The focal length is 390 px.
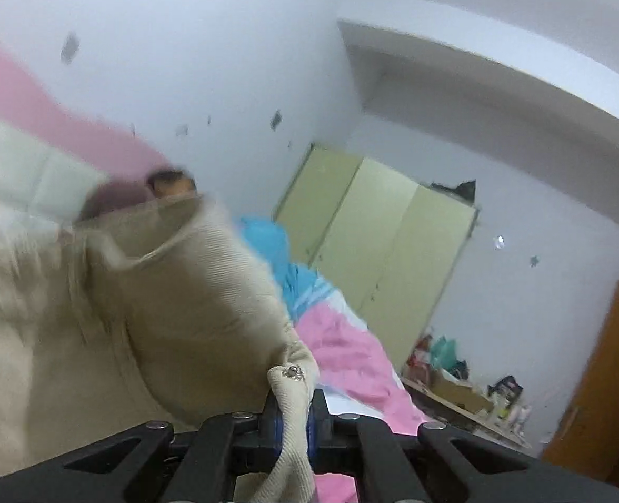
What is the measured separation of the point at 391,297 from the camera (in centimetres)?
188.1

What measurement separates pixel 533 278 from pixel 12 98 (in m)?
2.330

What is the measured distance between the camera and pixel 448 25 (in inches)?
70.32

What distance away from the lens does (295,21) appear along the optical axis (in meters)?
1.472

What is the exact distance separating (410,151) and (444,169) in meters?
0.224

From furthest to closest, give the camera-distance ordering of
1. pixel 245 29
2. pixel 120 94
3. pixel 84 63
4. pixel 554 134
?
pixel 554 134 > pixel 245 29 > pixel 120 94 > pixel 84 63

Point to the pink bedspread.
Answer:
(342, 359)

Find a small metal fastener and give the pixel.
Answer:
[295, 373]

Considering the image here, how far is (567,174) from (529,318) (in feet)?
2.860

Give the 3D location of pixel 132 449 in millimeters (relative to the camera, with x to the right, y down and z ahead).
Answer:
(-41, 45, 77)

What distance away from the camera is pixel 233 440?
8.4 cm

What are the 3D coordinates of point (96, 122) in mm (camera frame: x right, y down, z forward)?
(-588, -378, 949)

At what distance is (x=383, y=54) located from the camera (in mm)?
2087

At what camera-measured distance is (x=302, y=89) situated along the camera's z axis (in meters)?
1.701

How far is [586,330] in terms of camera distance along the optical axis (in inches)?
68.39

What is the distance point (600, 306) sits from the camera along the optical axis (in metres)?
1.730

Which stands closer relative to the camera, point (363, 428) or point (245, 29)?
point (363, 428)

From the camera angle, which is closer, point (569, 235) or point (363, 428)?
point (363, 428)

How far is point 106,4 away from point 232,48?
0.542 m
